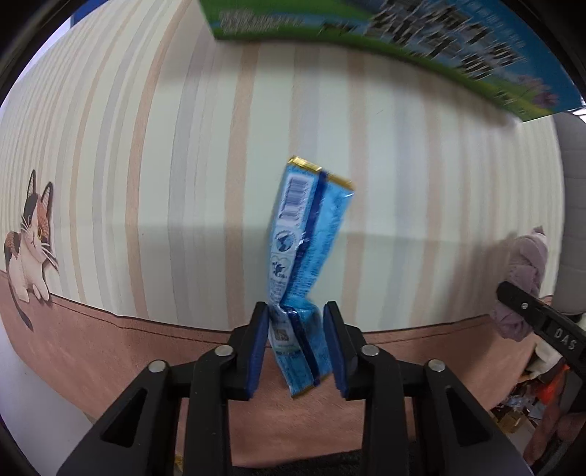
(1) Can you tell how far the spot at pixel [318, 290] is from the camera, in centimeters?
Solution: 14.4 centimeters from the camera.
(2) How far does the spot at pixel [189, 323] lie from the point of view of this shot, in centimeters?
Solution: 14.4 centimeters, roughly.
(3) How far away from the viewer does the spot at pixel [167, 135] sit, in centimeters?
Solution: About 12.1 centimeters.
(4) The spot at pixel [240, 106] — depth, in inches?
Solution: Looks like 4.8 inches.
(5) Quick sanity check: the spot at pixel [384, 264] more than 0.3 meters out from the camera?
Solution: no
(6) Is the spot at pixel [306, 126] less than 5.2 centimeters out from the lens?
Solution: no
